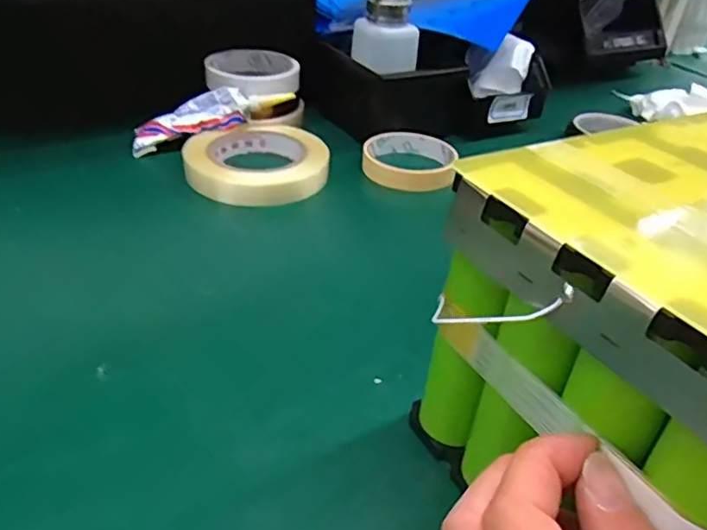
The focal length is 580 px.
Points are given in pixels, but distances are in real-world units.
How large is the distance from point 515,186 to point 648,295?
0.07 metres

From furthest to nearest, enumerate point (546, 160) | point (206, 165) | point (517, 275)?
1. point (206, 165)
2. point (546, 160)
3. point (517, 275)

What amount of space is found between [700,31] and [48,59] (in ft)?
2.96

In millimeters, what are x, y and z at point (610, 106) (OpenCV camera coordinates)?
(328, -202, 743)

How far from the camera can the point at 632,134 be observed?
0.26 metres

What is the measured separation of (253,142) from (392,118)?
0.14m

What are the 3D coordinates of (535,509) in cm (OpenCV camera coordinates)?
(4.9, 6.6, 15.7)

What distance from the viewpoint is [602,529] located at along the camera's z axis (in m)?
0.17

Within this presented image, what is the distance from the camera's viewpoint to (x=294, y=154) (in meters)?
0.53

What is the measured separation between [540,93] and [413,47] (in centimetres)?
15.9

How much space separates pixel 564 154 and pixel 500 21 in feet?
1.32

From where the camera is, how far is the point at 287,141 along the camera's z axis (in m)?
0.53

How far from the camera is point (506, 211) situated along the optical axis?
19.9 centimetres

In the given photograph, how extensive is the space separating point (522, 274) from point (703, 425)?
0.222ft

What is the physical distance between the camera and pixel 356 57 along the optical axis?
546mm

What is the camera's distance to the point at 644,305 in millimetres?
160

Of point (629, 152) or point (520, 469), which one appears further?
point (629, 152)

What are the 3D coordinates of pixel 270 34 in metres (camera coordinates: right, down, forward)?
(-0.082, -0.227, 0.573)

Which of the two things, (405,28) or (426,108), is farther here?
(426,108)

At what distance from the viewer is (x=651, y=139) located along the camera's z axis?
25.3cm

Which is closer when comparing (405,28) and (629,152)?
(629,152)

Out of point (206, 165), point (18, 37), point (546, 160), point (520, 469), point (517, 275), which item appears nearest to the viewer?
point (520, 469)

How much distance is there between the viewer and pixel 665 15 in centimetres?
77.6
